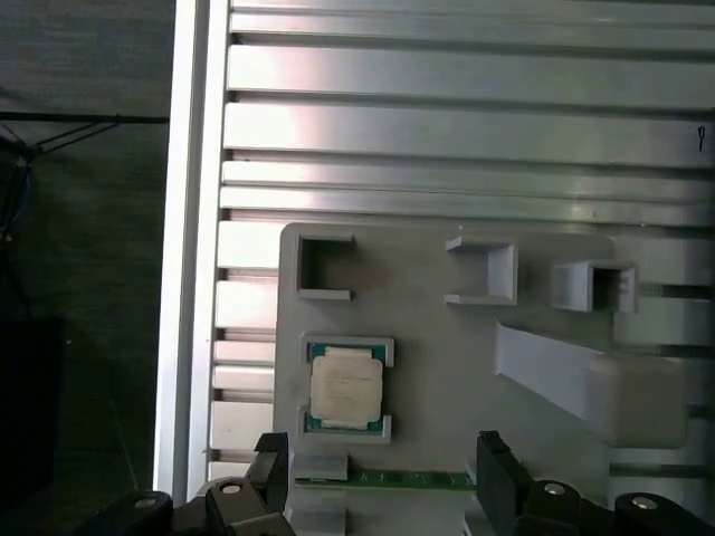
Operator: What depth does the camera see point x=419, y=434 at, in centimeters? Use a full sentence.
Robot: The camera is separated from point x=419, y=434 by 28.3 cm.
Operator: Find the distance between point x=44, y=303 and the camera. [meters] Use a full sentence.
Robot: The camera sees point x=44, y=303 at a depth of 1.139 m.
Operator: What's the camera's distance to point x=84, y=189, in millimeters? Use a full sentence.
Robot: Point x=84, y=189 lies at roughly 1153 mm from the camera.
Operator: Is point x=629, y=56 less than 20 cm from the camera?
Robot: No
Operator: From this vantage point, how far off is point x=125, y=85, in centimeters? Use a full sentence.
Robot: In this image, the depth of point x=125, y=85 is roughly 116.5 cm.
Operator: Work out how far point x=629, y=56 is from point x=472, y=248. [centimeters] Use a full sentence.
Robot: The distance from point x=629, y=56 to point x=472, y=248 is 17.9 cm.
